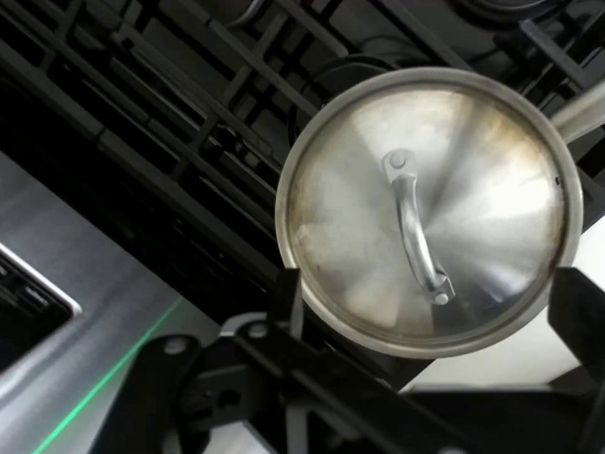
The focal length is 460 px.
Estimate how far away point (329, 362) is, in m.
0.095
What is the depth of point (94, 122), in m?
0.420
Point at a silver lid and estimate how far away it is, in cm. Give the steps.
Pixel: (428, 202)
Endpoints: (347, 336), (506, 87)
Size in the image = √((506 - 347)² + (336 - 87)²) = 295 px
Actual size ≈ 16.5 cm
Distance = focal length × actual size / size in the image = 460 × 16.5 / 295 = 25.7 cm
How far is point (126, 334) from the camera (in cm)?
31.8
